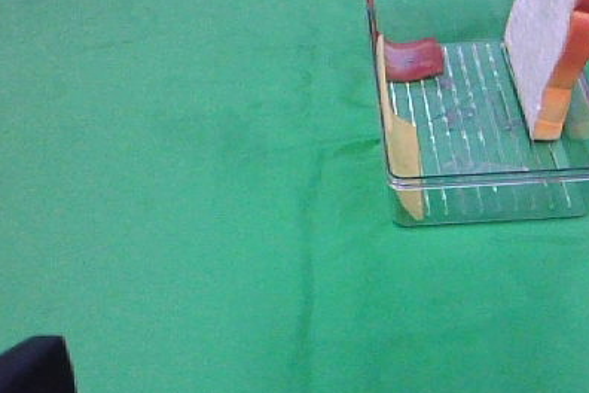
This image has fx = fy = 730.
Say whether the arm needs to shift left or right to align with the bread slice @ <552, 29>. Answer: Looks like right.
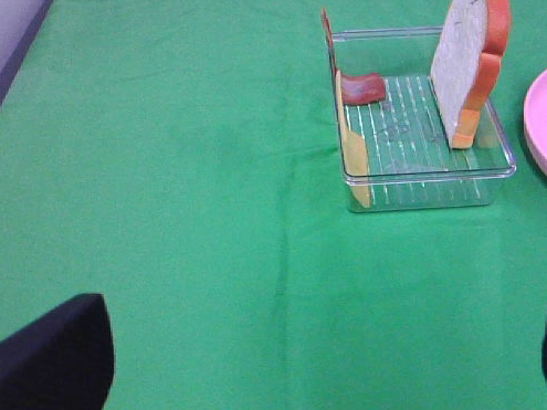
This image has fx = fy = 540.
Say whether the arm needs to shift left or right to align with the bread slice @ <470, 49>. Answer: Looks like right.
